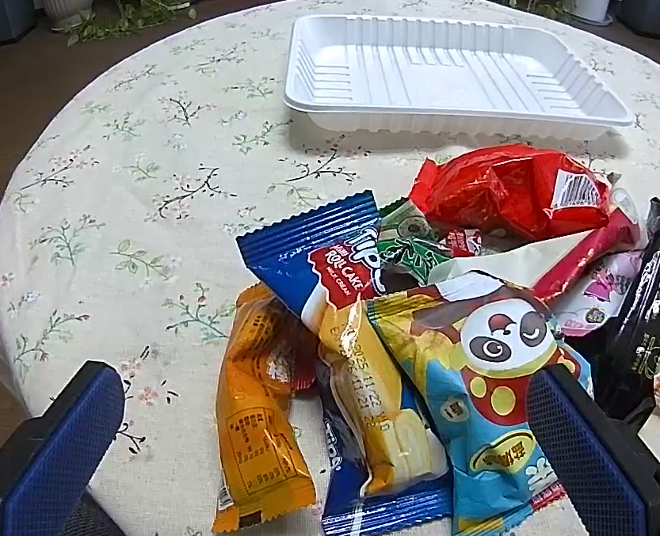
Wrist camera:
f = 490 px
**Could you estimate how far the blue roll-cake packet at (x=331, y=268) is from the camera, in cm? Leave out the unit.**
19.2

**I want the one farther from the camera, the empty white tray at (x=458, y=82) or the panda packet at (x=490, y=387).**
empty white tray

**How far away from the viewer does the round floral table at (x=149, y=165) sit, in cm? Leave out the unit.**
33.2

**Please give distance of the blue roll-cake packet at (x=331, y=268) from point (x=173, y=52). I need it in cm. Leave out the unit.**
40.0

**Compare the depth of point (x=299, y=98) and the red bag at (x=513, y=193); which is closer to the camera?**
red bag at (x=513, y=193)

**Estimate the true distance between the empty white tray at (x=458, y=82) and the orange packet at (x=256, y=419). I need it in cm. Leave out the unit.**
35.2

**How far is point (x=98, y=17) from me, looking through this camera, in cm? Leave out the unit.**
187.7

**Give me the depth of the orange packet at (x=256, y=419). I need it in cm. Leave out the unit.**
17.7

